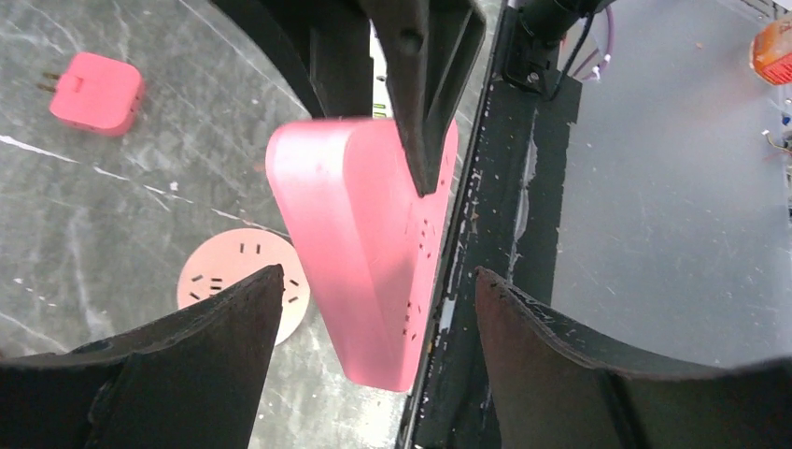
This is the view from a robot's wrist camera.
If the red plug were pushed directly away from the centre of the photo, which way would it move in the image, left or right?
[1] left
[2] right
[1]
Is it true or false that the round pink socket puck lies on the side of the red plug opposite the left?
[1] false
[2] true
[2]
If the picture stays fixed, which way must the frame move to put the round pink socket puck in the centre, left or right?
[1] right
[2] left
[2]
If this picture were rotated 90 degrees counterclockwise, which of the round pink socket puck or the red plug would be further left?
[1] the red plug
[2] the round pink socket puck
[1]
